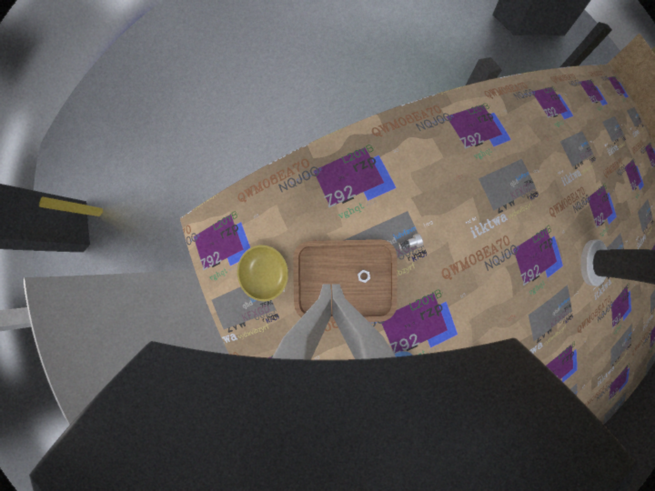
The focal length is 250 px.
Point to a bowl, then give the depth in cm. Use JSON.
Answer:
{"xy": [262, 273], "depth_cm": 37.2}

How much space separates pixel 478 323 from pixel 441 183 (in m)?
0.23

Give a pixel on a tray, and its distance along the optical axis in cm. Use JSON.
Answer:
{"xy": [345, 271], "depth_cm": 35.3}

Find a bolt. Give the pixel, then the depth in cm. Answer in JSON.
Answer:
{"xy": [411, 242], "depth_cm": 32.9}

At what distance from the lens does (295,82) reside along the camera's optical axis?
1207mm

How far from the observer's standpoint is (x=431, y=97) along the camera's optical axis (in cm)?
34.5

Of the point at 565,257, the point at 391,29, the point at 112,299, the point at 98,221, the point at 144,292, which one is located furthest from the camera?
the point at 98,221

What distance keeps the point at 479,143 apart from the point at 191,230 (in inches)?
20.68

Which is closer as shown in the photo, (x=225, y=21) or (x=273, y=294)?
(x=273, y=294)

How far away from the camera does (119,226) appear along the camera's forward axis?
54.54 inches

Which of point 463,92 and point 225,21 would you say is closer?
point 463,92

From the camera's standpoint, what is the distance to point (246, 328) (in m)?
0.38

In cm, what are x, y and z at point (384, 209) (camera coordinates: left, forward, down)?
(-8.3, 35.1, -5.3)

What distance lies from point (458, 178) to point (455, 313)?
206 millimetres

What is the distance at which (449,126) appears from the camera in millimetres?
339

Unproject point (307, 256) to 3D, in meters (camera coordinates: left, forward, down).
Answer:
(0.030, 0.363, 0.017)

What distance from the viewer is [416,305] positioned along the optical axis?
338 mm

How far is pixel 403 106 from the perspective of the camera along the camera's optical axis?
0.35 m

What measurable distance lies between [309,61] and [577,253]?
156.3 centimetres

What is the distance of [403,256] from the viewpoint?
0.34 meters
